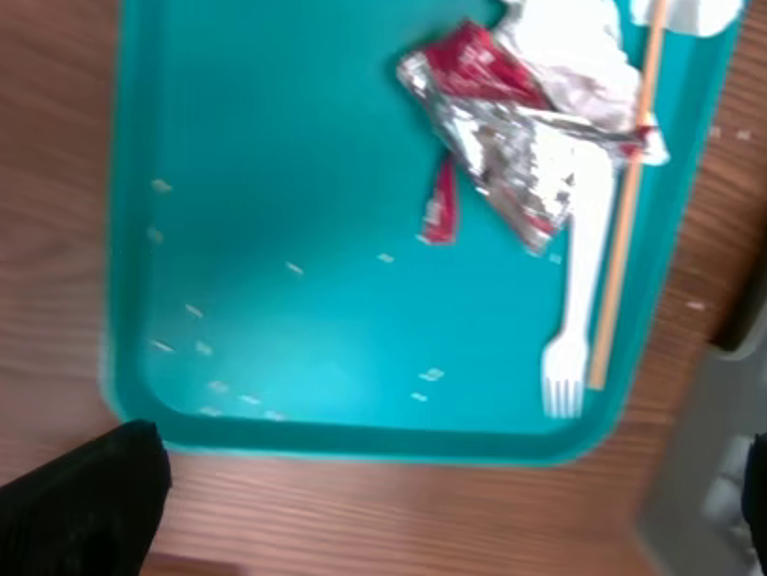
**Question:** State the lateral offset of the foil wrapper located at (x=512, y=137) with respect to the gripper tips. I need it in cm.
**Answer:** Roughly 2.7 cm right.

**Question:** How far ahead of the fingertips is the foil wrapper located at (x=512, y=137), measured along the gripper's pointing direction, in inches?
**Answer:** 8.7 in from the fingertips.

